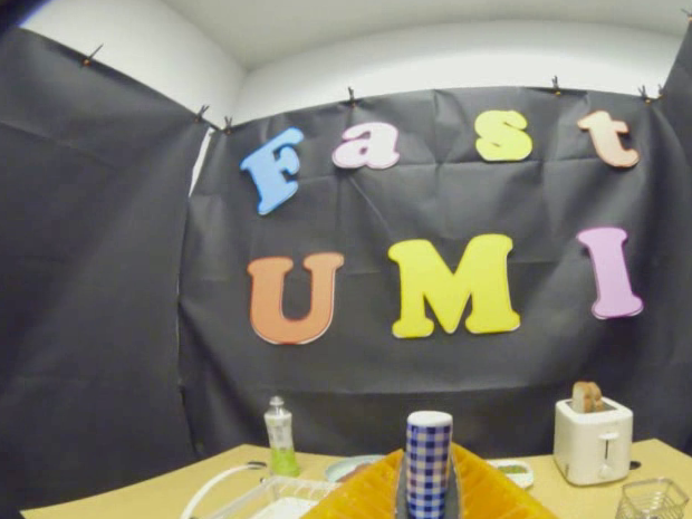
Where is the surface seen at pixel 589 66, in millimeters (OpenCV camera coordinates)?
(962, -1056, 1083)

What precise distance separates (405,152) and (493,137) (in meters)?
0.29

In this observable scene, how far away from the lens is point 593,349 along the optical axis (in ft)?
2.47

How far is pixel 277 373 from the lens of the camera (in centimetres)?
99.8

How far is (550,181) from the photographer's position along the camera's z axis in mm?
950

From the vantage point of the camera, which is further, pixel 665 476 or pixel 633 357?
pixel 633 357

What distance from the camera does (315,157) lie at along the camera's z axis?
1.21m

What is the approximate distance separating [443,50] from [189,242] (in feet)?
4.76

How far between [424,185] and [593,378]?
80.5 cm

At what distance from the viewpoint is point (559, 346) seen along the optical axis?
78.6cm

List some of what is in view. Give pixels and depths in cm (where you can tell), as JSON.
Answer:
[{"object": "orange ribbed dish rack", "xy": [502, 507], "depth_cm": 6.8}, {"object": "checkered handle utensil", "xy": [426, 484]}, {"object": "small clear wire basket", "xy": [650, 515]}]

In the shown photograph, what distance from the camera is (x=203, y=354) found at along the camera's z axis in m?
1.04

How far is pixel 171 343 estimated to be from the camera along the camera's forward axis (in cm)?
103.8

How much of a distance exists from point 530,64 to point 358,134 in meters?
0.86

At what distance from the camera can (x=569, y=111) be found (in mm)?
1018

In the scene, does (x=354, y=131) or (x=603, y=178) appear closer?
(x=603, y=178)

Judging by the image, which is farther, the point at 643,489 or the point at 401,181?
the point at 401,181

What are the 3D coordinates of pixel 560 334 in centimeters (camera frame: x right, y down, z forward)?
(55.4, 21.4, 79.7)
